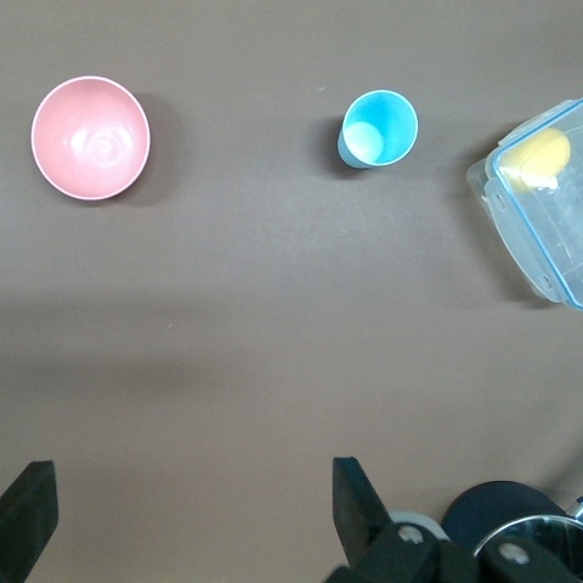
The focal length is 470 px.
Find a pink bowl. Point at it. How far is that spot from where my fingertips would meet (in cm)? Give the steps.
Where the fingertips would meet: pixel (196, 464), depth ~ 16.4 cm
Pink bowl: pixel (91, 126), depth ~ 55.5 cm
Forward = object depth - fingertip depth = 55.5 - 16.4 = 39.1 cm
Right of the fingertips ~ -15.0 cm
Down from the fingertips ~ -25.7 cm
Total distance = sqrt(forward**2 + right**2 + down**2) = sqrt(39.1**2 + (-15.0)**2 + (-25.7)**2) = 49.1 cm
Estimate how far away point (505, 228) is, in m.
0.522
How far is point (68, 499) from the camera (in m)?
0.622
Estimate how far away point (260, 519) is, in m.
0.615
